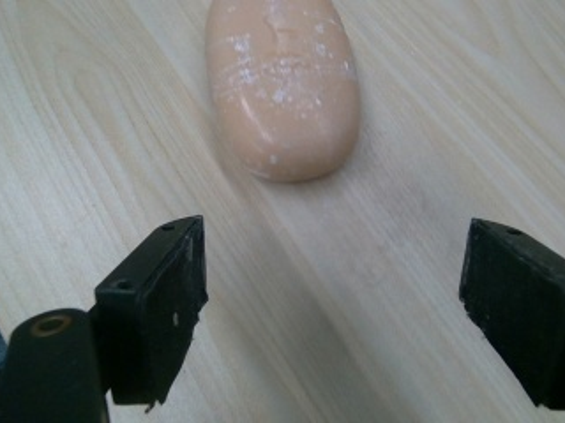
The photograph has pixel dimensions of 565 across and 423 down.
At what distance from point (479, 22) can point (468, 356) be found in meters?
0.153

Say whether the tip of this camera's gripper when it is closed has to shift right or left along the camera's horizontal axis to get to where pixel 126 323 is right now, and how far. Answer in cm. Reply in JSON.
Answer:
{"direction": "left", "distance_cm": 3.9}

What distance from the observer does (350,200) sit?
0.158 m

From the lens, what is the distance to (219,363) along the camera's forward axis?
14.1cm

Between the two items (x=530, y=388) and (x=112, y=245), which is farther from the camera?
(x=112, y=245)

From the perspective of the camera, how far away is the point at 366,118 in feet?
0.546

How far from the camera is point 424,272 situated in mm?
152

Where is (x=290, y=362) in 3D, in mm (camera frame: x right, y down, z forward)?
(3, 56, 142)

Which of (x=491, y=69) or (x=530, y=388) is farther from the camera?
(x=491, y=69)

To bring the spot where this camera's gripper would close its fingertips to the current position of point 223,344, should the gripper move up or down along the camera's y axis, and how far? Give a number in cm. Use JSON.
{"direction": "down", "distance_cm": 4.3}

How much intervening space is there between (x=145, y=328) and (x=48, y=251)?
0.353ft

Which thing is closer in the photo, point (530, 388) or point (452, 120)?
point (530, 388)

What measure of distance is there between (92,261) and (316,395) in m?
0.099

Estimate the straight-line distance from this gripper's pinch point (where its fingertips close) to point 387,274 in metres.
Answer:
0.052

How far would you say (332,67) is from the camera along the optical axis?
143 millimetres

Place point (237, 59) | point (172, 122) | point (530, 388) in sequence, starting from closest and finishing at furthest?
point (530, 388), point (237, 59), point (172, 122)

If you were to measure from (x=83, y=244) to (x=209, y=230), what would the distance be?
48mm

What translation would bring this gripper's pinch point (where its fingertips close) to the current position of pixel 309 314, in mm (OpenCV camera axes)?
(-2, 33, 35)

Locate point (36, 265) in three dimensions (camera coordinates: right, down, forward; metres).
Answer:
(-0.093, 0.020, 0.148)

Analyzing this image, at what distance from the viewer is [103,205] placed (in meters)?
0.154

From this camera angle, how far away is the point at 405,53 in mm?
174

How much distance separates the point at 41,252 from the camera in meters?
0.149

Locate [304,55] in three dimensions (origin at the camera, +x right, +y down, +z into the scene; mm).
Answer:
(8, -58, 142)

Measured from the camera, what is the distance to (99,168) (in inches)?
6.22

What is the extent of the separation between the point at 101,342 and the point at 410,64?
0.166 metres

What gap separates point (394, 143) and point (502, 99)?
0.056m

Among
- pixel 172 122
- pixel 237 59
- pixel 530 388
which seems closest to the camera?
pixel 530 388
